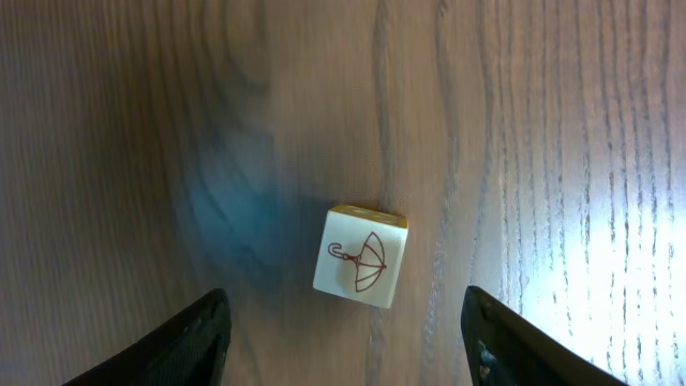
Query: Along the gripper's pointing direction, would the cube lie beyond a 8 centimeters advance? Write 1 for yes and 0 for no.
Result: 0
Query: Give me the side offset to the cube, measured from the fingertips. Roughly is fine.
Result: Right 1 centimeter
